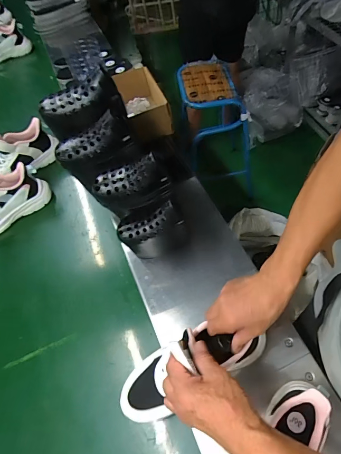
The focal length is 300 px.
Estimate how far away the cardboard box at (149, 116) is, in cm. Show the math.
Edges: (132, 68), (159, 138)
True size: about 22.2 cm
Size in pixels = sqrt((159 - 132)^2 + (138 - 68)^2) = 75 px
Depth = focal length * true size / size in pixels = 300 * 22.2 / 75 = 88.8 cm
